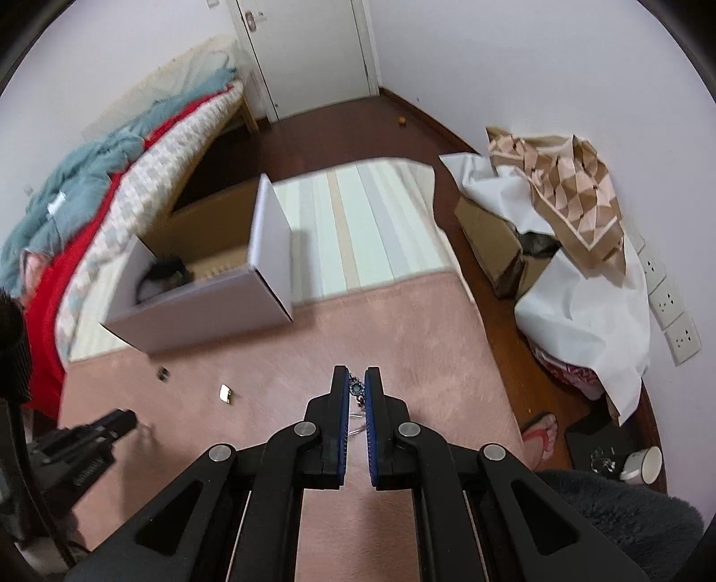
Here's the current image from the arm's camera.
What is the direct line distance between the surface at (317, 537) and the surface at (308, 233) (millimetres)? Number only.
273

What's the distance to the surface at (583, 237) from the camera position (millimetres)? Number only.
415

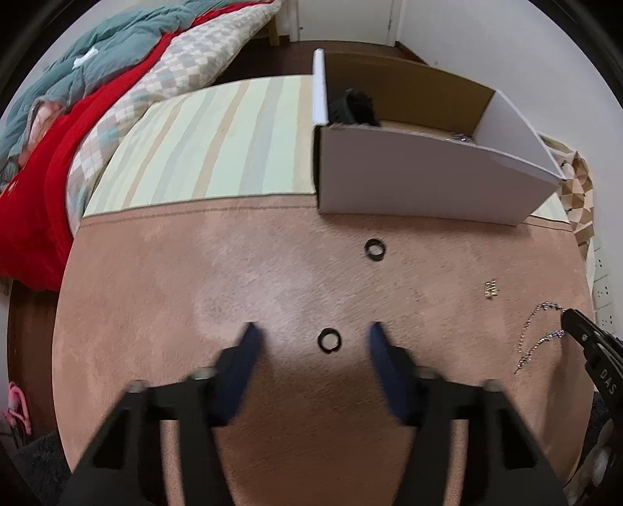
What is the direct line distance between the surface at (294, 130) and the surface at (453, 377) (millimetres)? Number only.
227

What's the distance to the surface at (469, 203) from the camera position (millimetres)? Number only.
134

